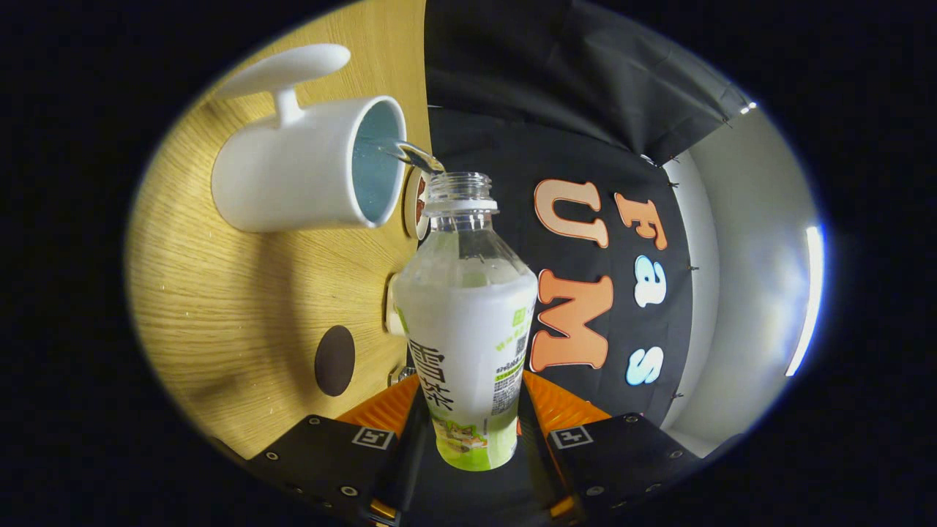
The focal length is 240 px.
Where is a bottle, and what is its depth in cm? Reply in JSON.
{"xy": [466, 282], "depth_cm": 7.7}
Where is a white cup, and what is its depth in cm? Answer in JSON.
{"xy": [301, 174], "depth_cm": 4.6}
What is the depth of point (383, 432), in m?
0.07
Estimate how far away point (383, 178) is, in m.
0.10
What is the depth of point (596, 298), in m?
0.76
